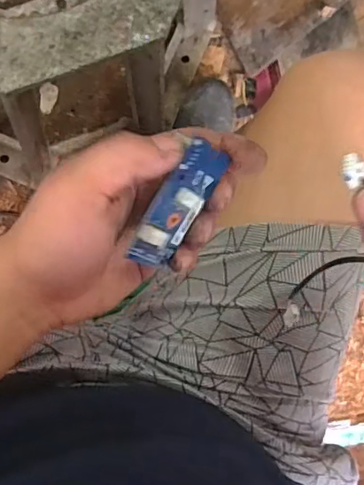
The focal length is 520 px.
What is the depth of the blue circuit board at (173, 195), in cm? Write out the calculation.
Edges: (213, 146), (138, 264)
Physical span ≈ 6.9 cm
Span in pixels = √((213 - 138)² + (264 - 146)²) = 140 px
Distance from the camera = focal length × physical span / span in pixels = 520 × 6.9 / 140 = 25.6 cm
